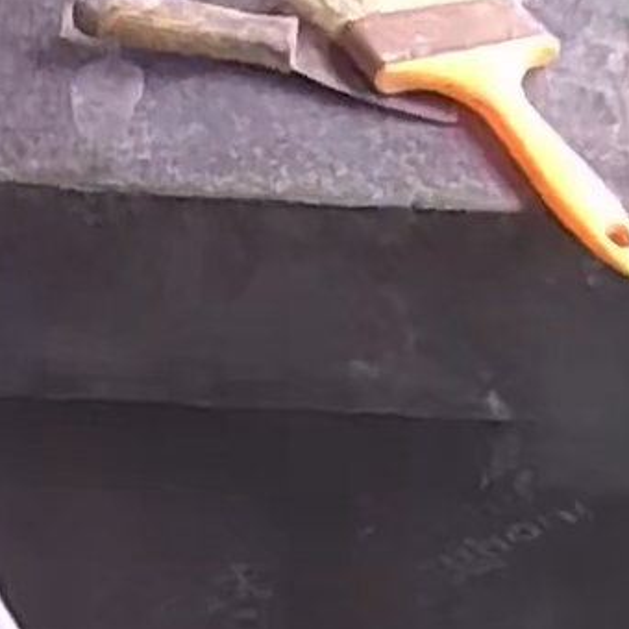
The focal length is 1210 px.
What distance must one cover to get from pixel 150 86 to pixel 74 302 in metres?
0.107

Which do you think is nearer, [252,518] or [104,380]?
[104,380]

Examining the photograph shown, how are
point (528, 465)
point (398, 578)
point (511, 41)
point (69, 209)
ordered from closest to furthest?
point (69, 209) → point (511, 41) → point (528, 465) → point (398, 578)

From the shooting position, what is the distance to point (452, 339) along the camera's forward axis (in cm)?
56.4

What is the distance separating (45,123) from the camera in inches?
20.71

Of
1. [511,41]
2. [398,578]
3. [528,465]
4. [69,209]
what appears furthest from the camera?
[398,578]

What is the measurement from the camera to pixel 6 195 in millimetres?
506

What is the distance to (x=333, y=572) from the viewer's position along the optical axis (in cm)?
81.8

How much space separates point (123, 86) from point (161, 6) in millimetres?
41

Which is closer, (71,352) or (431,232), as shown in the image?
(431,232)

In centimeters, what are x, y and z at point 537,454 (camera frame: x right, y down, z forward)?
(13.1, 8.2, 72.9)

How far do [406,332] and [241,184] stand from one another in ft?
0.356

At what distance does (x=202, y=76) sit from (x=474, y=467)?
311 millimetres

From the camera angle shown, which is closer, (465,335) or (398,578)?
(465,335)

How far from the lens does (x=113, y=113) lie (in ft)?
1.769

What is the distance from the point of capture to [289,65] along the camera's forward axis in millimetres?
554

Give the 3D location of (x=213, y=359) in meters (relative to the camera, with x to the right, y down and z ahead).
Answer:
(-0.048, 0.022, 0.581)

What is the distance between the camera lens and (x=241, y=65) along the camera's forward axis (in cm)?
55.8

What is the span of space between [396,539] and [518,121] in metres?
0.343

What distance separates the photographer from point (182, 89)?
551 millimetres

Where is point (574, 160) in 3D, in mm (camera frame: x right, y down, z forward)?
(111, -66, 519)

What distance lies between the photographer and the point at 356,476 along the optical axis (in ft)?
2.443

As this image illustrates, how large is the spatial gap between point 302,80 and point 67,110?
110 millimetres
